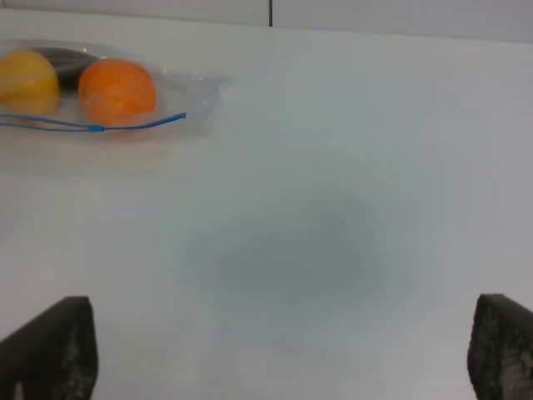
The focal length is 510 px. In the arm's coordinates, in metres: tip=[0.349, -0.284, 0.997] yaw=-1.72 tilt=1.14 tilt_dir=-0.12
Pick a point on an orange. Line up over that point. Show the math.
Orange: at (117, 92)
Where the gripper would land: below the image
Error right in the image ≈ -0.149 m
Error up in the image ≈ 0.368 m
Image right, in the arm's axes = (cos(yaw), sin(yaw)) = (cos(-1.72), sin(-1.72)) = (-0.149, -0.989)
Image up, in the arm's axes = (-sin(yaw), cos(yaw)) = (0.989, -0.149)
Move = error right × image right + error up × image up = -0.149 × (-0.149, -0.989) + 0.368 × (0.989, -0.149) = (0.386, 0.093) m
Goal = tip + move = (0.349, -0.284) + (0.386, 0.093) = (0.735, -0.191) m
Length of the move = √(0.386² + 0.093²) = 0.397 m
Lined up before the move (within 0.02 m)? 0.397 ≥ 0.02, so no
